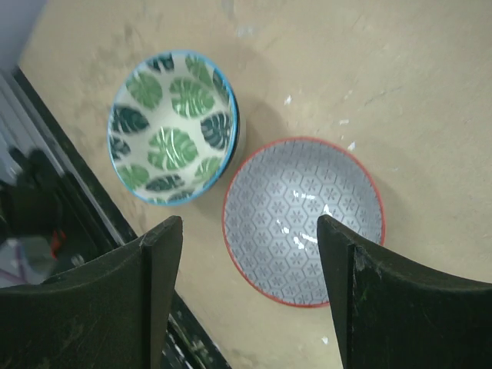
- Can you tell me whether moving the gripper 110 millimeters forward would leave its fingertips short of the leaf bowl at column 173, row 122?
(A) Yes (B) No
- (A) Yes
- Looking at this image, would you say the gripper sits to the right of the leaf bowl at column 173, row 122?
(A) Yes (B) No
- (A) Yes
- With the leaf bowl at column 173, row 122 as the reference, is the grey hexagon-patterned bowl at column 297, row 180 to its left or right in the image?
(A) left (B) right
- (B) right
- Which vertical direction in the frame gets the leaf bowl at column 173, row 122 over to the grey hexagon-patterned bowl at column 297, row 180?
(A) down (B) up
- (A) down
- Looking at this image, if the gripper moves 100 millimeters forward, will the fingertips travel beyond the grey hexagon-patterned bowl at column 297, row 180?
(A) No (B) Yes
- (B) Yes
